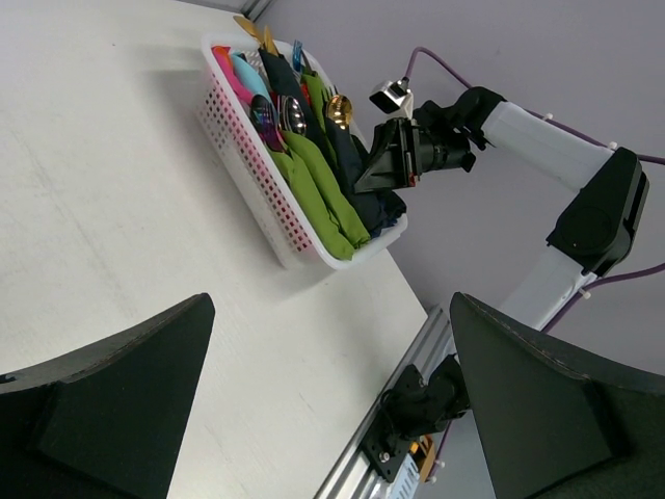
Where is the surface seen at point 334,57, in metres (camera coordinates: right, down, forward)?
(-0.002, -0.394, 0.806)

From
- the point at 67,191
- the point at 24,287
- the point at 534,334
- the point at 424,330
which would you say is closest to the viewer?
the point at 534,334

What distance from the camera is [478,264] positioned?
80.6 centimetres

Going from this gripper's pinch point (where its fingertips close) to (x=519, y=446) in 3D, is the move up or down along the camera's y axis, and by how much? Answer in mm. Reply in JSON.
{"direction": "down", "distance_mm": 28}

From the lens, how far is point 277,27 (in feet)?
2.761

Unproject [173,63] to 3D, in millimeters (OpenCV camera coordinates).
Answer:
(-237, -281, 592)

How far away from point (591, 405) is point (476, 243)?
76.1 centimetres

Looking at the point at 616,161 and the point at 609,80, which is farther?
the point at 609,80

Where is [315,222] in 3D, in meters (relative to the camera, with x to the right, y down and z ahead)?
(-0.025, -0.041, 0.509)

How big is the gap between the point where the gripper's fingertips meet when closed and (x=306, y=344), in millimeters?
418

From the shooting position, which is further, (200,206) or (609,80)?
(609,80)

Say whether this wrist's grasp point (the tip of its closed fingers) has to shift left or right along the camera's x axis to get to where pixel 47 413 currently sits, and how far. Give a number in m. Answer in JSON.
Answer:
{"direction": "left", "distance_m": 0.045}

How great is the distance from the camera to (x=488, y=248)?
0.785 m

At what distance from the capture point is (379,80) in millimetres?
778

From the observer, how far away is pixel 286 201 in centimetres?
50.0

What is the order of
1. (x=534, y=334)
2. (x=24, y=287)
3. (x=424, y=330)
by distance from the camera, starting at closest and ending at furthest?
(x=534, y=334), (x=24, y=287), (x=424, y=330)

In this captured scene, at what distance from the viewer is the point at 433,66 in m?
0.728

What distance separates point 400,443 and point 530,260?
1.355ft

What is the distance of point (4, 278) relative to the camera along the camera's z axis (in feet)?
1.100

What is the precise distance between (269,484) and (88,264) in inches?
11.47

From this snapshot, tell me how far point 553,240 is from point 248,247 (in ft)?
1.230

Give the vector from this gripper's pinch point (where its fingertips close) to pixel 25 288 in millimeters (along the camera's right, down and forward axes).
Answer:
(-261, 10, 193)

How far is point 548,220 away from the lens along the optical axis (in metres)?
0.719

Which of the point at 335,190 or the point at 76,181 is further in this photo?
the point at 335,190

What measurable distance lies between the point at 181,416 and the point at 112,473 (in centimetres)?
3.6

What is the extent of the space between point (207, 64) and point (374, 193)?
0.920 feet

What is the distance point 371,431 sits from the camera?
56.0 centimetres
